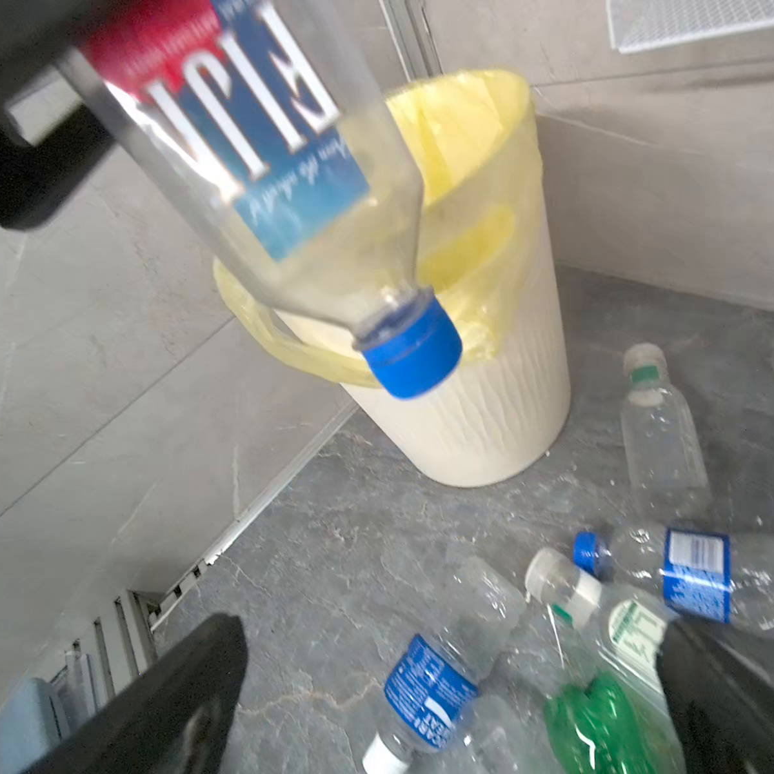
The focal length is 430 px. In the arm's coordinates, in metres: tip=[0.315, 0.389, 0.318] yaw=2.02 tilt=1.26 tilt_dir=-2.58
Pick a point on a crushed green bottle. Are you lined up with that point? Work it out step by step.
Crushed green bottle: pixel (596, 734)
Where the gripper would land, going straight down: (593, 770)
Offset right in the picture ≈ 0.009 m
Offset up in the picture ≈ 0.012 m
Picture right, in the arm's axes = (cos(yaw), sin(yaw)) = (cos(2.02), sin(2.02)) = (-0.434, 0.901)
Picture up, in the arm's axes = (-sin(yaw), cos(yaw)) = (-0.901, -0.434)
Move = offset right × picture right + offset up × picture up = 0.009 × (-0.434, 0.901) + 0.012 × (-0.901, -0.434) = (-0.015, 0.003) m
Goal = tip + move = (0.315, 0.389) + (-0.015, 0.003) = (0.300, 0.392) m
Length of the move = √((-0.015)² + 0.003²) = 0.015 m
Lined up (within 0.02 m)? 0.015 < 0.02, so yes
